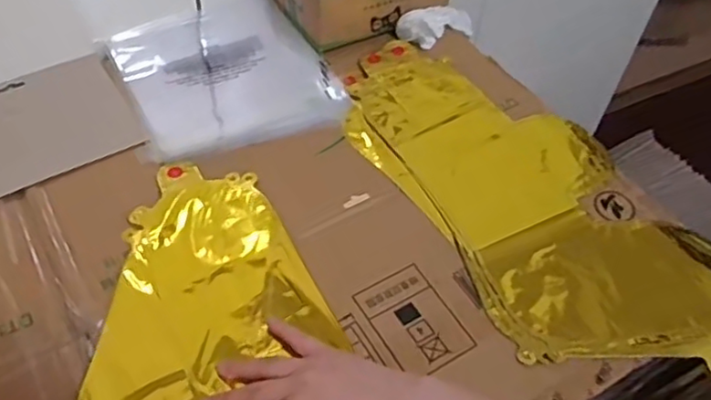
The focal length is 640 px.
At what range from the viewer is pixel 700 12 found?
1796 millimetres

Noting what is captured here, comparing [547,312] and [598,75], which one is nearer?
[547,312]

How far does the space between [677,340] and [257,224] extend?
0.379 meters

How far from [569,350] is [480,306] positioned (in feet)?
0.256

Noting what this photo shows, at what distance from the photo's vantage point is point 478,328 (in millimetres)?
537

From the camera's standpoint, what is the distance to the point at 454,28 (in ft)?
2.608

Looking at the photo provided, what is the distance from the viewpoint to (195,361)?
502 mm

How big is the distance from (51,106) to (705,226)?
3.037 feet

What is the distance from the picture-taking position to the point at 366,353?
20.28 inches

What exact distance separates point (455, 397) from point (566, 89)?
1.448m

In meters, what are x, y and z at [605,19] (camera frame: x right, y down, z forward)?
(0.593, -0.428, 1.553)

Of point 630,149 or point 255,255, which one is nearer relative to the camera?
point 255,255

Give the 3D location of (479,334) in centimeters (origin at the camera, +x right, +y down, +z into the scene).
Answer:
(10.3, 11.2, 53.4)

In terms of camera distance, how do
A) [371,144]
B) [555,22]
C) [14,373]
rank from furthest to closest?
[555,22] > [371,144] > [14,373]

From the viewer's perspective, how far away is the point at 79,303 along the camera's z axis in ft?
1.734

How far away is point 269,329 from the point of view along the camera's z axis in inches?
20.54

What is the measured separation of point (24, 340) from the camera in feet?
1.662

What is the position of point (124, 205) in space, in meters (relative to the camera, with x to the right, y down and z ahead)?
(-0.217, 0.006, 0.594)

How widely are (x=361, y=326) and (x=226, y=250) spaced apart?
136 millimetres

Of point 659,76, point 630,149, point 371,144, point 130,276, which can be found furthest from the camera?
point 659,76

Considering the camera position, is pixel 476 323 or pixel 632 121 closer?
pixel 476 323

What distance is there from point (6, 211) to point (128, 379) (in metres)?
0.218

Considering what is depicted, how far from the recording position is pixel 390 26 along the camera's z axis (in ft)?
2.535
